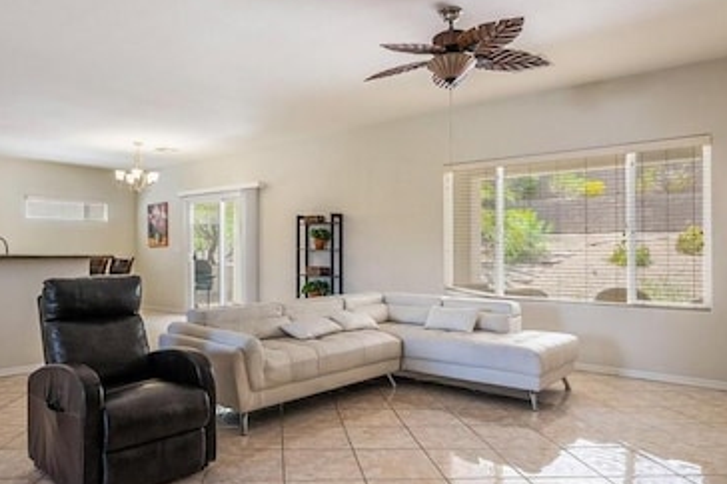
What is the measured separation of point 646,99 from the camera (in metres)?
5.31

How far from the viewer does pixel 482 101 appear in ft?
19.9

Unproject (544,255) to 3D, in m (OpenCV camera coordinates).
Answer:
(1.77, 0.13, 5.86)

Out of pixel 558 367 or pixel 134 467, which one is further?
pixel 558 367

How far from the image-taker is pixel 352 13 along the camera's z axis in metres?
3.61

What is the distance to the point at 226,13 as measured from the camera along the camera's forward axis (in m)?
3.48

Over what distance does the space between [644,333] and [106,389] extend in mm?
4619

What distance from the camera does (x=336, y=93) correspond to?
542 centimetres

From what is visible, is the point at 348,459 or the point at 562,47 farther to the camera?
the point at 562,47

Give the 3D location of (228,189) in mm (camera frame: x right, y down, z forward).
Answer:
(-2163, -839, 8429)

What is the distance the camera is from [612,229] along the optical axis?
18.2 ft

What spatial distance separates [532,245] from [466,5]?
9.77 feet

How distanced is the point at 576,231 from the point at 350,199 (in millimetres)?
2676

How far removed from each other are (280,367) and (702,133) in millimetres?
4067

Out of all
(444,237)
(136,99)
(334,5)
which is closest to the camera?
(334,5)

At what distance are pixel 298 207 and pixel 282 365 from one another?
420cm

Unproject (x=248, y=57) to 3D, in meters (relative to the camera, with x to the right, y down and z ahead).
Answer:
(-0.93, -1.47, 4.28)

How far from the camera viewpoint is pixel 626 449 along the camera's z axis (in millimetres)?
3519

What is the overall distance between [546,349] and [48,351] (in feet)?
11.4

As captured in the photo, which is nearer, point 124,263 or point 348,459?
point 348,459

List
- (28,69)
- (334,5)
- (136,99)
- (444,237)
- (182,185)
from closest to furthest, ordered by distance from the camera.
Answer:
(334,5), (28,69), (136,99), (444,237), (182,185)

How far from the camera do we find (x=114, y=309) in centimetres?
316

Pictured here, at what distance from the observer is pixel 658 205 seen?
5.37 metres
